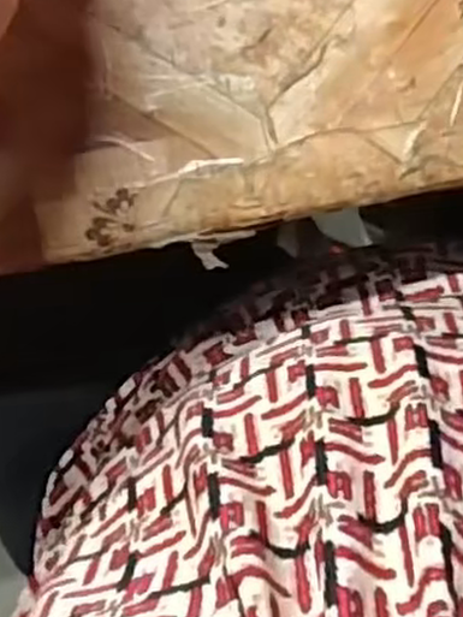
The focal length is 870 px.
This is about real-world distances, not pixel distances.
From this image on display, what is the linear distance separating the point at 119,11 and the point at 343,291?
0.544ft

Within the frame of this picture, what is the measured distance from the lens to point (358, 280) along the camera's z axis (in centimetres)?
39.0

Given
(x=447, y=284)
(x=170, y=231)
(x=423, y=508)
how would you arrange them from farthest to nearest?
(x=447, y=284) → (x=170, y=231) → (x=423, y=508)

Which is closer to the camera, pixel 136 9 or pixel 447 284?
pixel 136 9

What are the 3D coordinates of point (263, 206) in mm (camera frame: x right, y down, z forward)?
(11, -35, 297)

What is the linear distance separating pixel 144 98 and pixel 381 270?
146mm

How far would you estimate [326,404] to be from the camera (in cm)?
28.9

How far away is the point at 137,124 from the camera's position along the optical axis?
0.295m

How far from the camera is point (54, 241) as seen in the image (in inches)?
11.96

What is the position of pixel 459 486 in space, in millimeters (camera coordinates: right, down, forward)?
(65, 49, 253)

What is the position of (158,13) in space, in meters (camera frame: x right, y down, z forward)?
(-0.026, -0.102, 0.289)

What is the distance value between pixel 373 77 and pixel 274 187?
0.051 meters

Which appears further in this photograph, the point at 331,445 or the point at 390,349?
the point at 390,349

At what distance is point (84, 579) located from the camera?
0.936ft

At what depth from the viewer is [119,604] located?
0.857 feet

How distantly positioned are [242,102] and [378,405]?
4.37 inches

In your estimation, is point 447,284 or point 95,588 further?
point 447,284

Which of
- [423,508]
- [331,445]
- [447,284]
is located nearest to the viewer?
[423,508]

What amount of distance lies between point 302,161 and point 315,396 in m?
0.078

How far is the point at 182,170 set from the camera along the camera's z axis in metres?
0.295

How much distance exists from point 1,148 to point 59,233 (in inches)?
1.41

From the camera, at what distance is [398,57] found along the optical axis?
0.284m

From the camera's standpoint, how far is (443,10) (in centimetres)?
28.1
